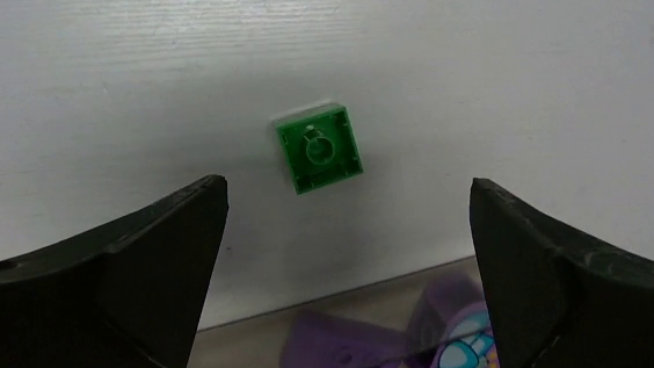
Based on the image, should the gripper go left or right to approach the square green brick at (315, 137)? Return JSON.
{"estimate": "left"}
Please state how far the purple brick at (346, 359) has to travel left/right, up/down and forward/back, in directions relative to the camera, to get to the square green brick at (315, 137). Measure in metres. Positive means right and down and forward. Return JSON.
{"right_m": -0.012, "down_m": -0.109, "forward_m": -0.024}
